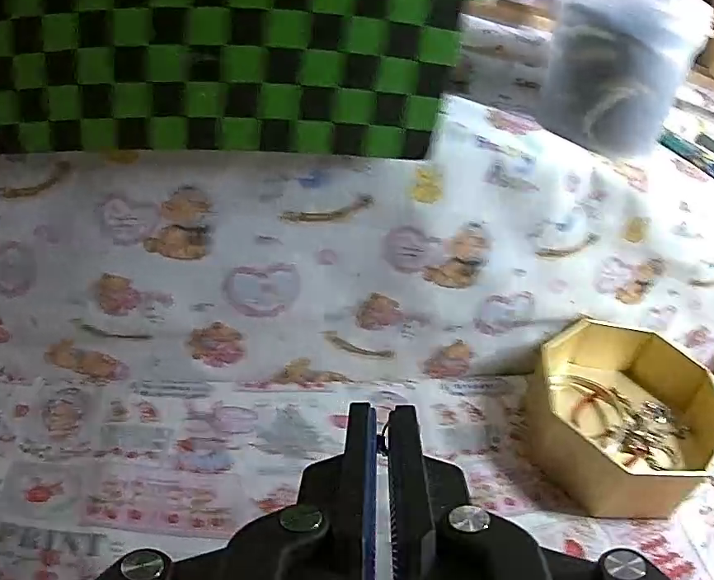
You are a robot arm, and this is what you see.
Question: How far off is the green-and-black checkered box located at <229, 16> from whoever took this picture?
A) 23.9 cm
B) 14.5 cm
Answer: B) 14.5 cm

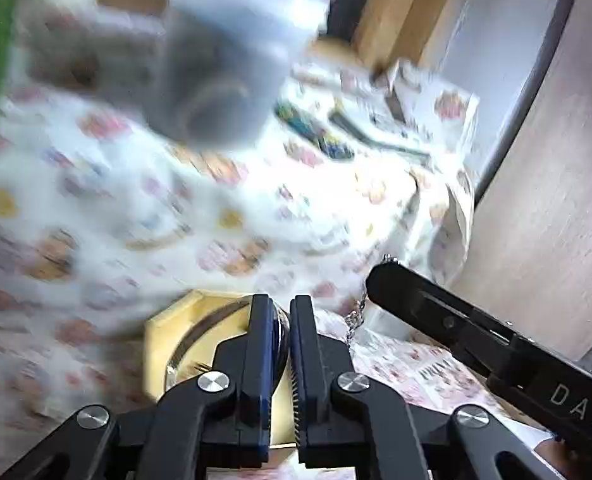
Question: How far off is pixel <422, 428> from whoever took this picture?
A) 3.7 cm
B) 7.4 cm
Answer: B) 7.4 cm

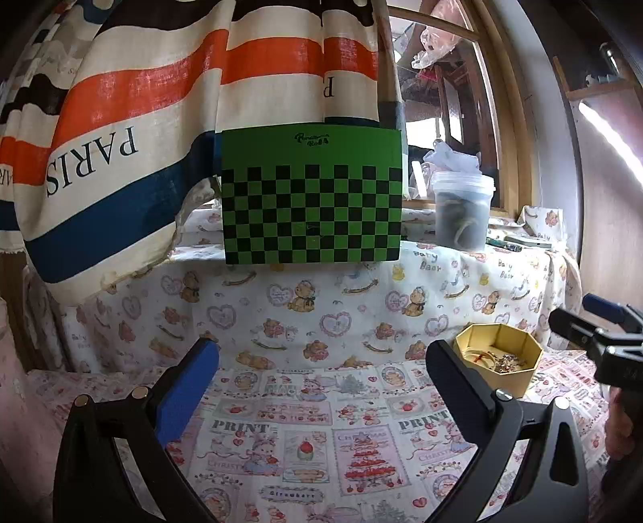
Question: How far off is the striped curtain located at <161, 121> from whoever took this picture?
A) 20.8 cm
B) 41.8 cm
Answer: A) 20.8 cm

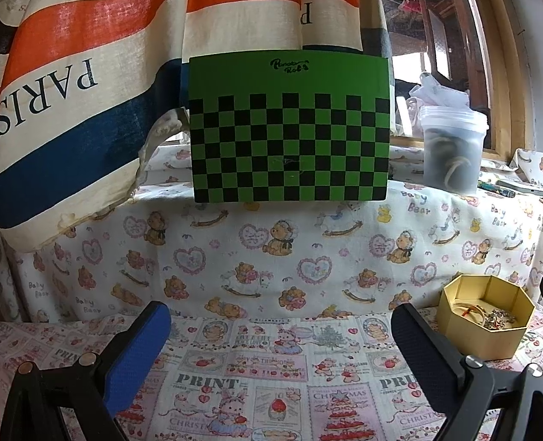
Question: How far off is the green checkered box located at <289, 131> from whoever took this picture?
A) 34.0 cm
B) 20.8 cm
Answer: B) 20.8 cm

